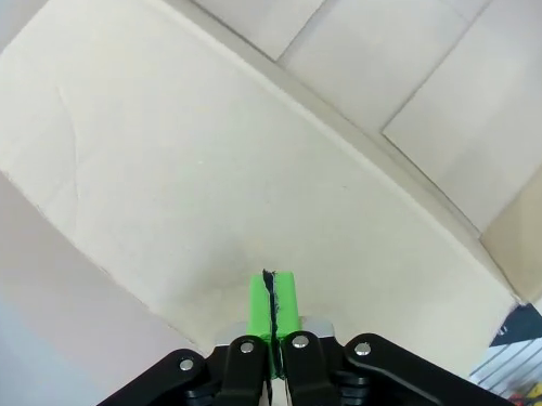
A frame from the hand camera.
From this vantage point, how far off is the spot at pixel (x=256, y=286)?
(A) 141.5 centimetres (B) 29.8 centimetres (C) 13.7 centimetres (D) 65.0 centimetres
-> C
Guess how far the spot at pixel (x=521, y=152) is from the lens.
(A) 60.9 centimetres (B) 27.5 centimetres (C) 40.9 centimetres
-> B
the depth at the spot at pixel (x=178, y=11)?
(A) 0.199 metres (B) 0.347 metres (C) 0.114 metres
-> A
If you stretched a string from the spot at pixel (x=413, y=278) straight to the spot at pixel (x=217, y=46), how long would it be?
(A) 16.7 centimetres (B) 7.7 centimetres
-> A
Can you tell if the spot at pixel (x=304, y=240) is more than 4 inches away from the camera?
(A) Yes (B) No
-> A
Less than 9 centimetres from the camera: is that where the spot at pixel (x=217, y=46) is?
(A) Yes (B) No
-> B
